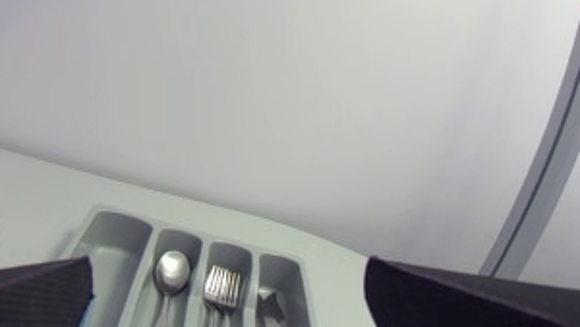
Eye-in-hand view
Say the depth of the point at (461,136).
approx. 83.4 cm
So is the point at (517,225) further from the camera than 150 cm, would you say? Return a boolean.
false
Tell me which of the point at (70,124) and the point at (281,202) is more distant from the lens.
the point at (281,202)
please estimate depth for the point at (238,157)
approx. 77.4 cm
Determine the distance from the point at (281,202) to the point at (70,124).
approx. 40.9 cm
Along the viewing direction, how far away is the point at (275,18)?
approx. 69.8 cm
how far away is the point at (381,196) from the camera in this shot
approx. 85.1 cm
